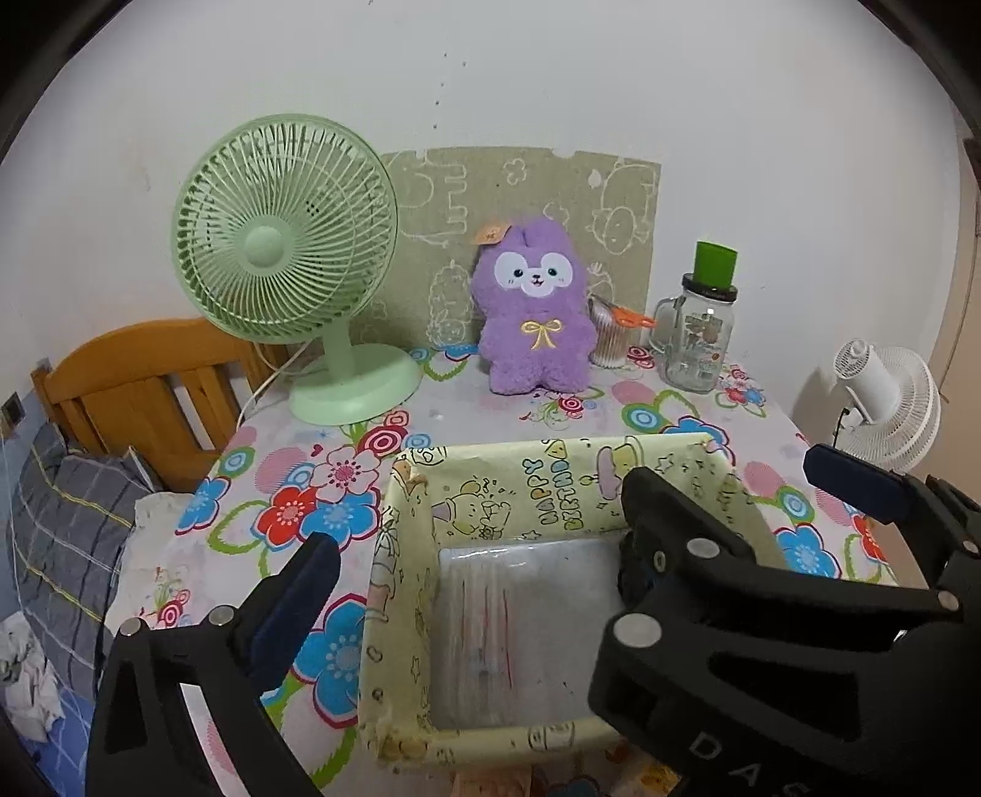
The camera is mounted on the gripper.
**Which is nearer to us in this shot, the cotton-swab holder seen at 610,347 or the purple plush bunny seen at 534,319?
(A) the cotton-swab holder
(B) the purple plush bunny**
B

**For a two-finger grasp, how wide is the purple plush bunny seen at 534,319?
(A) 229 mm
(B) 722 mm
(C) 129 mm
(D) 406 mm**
C

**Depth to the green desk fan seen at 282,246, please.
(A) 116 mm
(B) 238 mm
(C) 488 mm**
B

